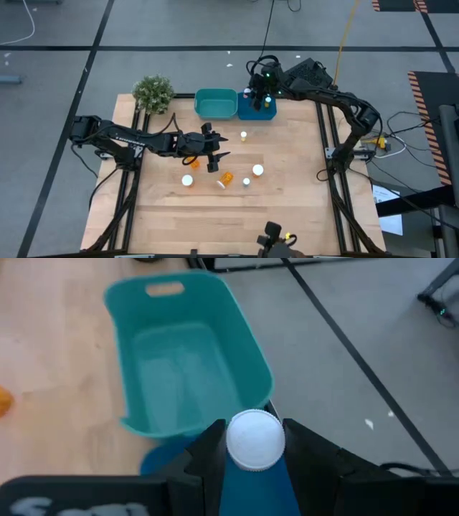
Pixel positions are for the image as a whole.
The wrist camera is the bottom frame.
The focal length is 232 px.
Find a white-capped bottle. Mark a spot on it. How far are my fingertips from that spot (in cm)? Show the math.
Where the fingertips would meet: at (252, 427), depth ≈ 10.9 cm
White-capped bottle: at (255, 440), depth ≈ 9.8 cm
Forward = object depth − fingertip depth = 9.8 − 10.9 = -1.1 cm
Right of the fingertips ≈ 0.0 cm
Down from the fingertips ≈ 0.3 cm
Distance = √(forward² + right² + down²) = √((-1.1)² + 0.0² + 0.3²) = 1.1 cm
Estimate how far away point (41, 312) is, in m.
0.329
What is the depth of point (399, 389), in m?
1.430
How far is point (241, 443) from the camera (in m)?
0.097
